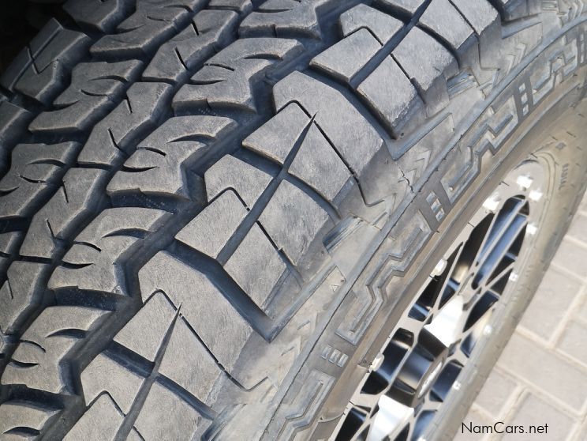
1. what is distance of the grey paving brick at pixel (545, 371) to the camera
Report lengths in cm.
143.5cm
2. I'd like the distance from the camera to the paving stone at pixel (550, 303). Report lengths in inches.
58.7in
